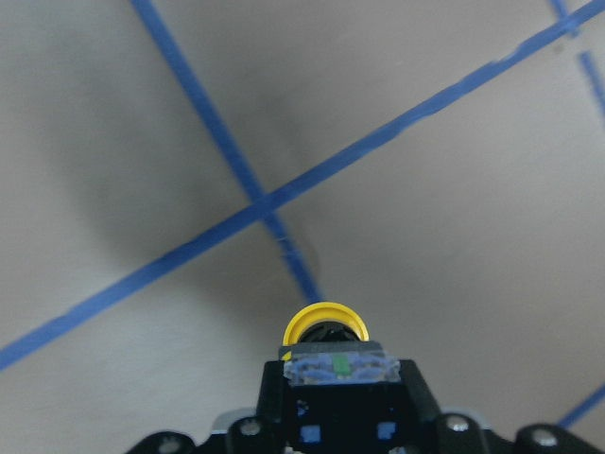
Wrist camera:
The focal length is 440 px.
How do point (39,235) and point (159,439) compare, which is closer to the camera?
Point (159,439)

what is distance of point (82,166) to the camera
(in metres) A rough figure will do.
Approx. 0.24 metres

Point (442,219) or point (191,113): which one is nearer the camera?
Point (191,113)

If you measured from the camera, would point (106,269) or point (558,360) be closer?
Point (106,269)

If I drew a straight line from point (442,219) to point (159,439), how long would it be (metres)? A rough figure will do.
Approx. 0.25 metres

